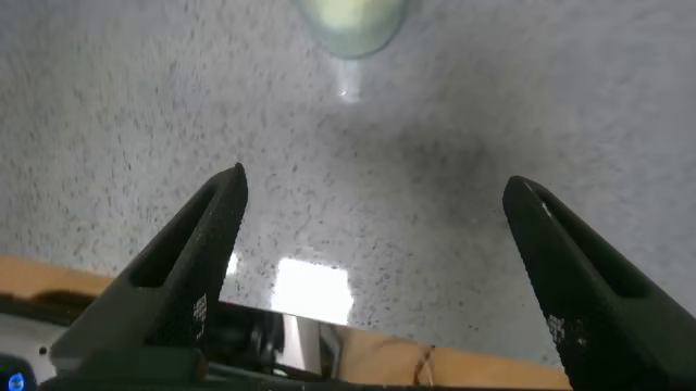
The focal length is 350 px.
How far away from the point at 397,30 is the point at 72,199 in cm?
29.5

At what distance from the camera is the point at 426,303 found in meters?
0.270

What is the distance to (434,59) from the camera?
0.874ft

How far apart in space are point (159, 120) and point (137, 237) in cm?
9.7

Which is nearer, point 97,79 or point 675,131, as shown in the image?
point 675,131

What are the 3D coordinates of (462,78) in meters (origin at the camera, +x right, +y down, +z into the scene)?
(0.088, -0.091, 0.265)

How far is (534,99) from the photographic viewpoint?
26.2 centimetres

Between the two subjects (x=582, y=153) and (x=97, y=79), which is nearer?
(x=582, y=153)

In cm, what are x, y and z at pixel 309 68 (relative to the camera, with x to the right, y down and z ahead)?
(-2.8, -10.1, 27.2)

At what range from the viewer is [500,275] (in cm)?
26.6

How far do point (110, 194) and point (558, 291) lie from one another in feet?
1.035

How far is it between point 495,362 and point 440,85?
8.48 inches

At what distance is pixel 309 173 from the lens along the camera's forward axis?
0.274 m

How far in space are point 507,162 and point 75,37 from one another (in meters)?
0.357

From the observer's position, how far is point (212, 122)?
0.278 m

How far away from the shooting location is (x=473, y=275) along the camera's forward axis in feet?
0.878

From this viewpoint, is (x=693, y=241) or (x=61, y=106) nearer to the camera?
(x=693, y=241)

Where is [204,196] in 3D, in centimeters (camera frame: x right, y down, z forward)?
(-4.0, -0.1, 10.0)

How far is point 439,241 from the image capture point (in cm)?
26.9

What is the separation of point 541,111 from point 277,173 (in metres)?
0.204

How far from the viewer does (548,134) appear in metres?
0.262
